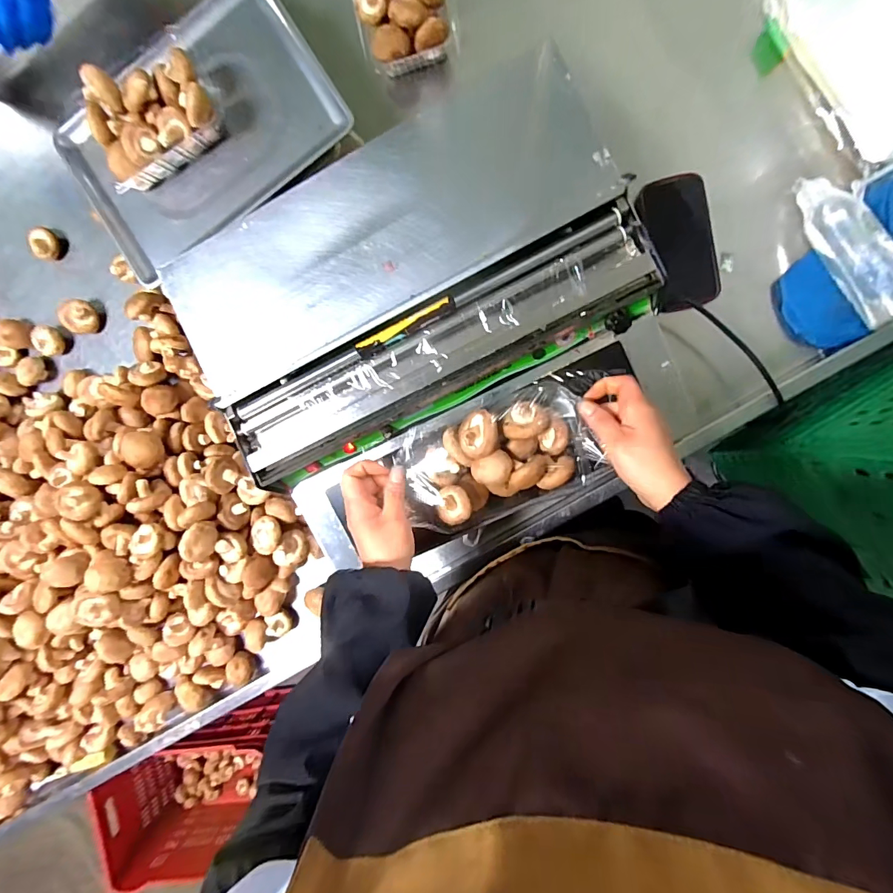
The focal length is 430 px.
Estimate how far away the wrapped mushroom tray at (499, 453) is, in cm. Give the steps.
Edges: (394, 461), (605, 374)
Real span ≈ 24.5 cm
Apparent span = sqrt((605 - 394)^2 + (461 - 374)^2) = 228 px
Depth = focal length * real span / apparent span = 430 * 24.5 / 228 = 46.2 cm
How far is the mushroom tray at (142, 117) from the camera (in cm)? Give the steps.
Edges: (85, 63), (151, 188)
Real span ≈ 16.7 cm
Apparent span = sqrt((151 - 85)^2 + (188 - 63)^2) = 141 px
Depth = focal length * real span / apparent span = 430 * 16.7 / 141 = 50.9 cm
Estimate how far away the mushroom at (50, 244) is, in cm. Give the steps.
Edges: (27, 244), (68, 244)
Real span ≈ 6.5 cm
Apparent span = 68 - 27 = 41 px
Depth = focal length * real span / apparent span = 430 * 6.5 / 41 = 68.2 cm
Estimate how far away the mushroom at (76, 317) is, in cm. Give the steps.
Edges: (57, 316), (100, 316)
Real span ≈ 6.9 cm
Apparent span = 100 - 57 = 43 px
Depth = focal length * real span / apparent span = 430 * 6.9 / 43 = 69.0 cm
